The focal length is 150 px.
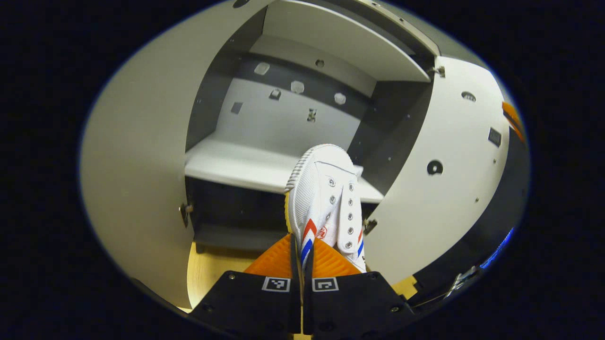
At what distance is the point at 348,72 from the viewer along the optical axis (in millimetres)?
458

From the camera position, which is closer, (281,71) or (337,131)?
(281,71)

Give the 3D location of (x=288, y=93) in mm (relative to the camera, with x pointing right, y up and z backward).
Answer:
(-48, 322, -474)

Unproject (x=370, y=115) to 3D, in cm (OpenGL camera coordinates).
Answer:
(31.5, 29.5, -59.6)

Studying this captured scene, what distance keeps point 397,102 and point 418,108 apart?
117 millimetres

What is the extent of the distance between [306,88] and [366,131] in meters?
0.341

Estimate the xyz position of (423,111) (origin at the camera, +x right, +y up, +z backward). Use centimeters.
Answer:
(41.3, 23.5, -34.7)

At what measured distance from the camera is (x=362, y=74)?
472 millimetres

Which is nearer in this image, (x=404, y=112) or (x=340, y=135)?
(x=404, y=112)

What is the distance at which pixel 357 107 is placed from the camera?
22.37 inches

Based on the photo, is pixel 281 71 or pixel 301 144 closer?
pixel 281 71

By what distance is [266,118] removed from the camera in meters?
0.514

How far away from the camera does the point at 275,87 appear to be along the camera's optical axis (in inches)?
17.80

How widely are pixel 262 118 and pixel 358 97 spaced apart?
1.354 ft

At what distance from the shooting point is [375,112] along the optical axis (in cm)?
57.6

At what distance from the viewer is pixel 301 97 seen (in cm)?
49.4

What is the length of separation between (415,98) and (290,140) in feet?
1.768

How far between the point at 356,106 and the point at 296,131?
0.949ft

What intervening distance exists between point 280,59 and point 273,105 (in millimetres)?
208

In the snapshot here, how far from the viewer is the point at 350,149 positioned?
71.3cm

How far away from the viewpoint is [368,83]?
503mm
